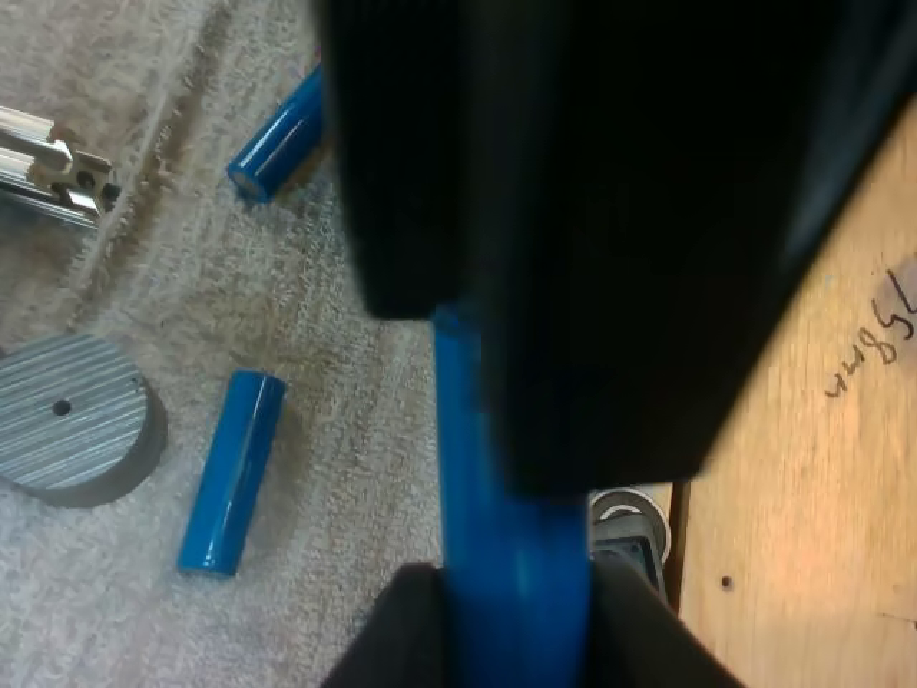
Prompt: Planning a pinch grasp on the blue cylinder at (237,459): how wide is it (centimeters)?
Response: 1.7

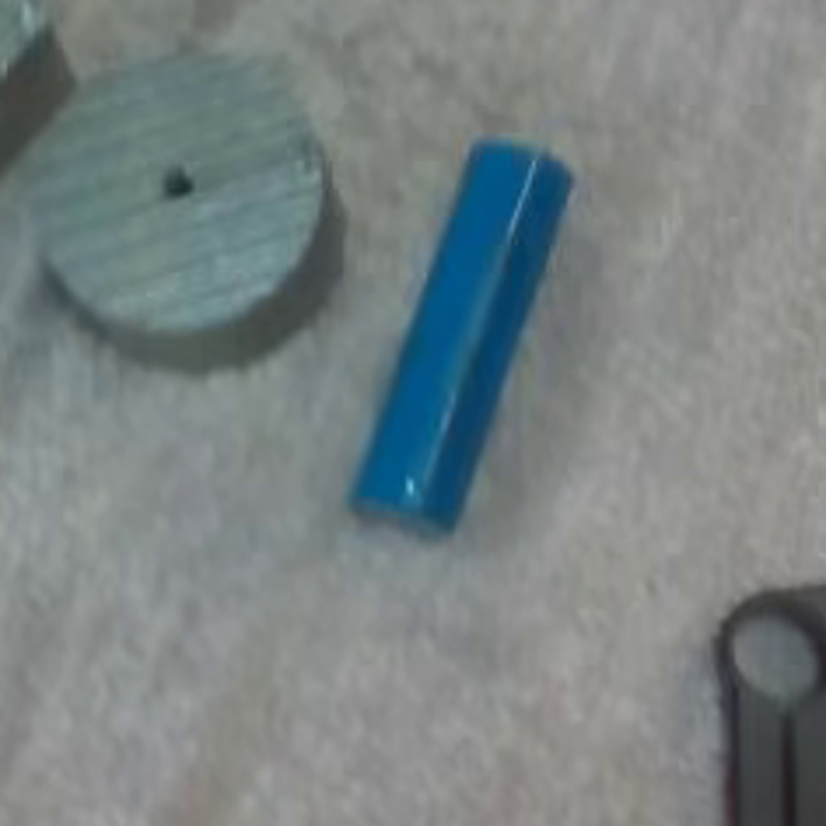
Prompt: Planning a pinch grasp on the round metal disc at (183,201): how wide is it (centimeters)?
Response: 4.8

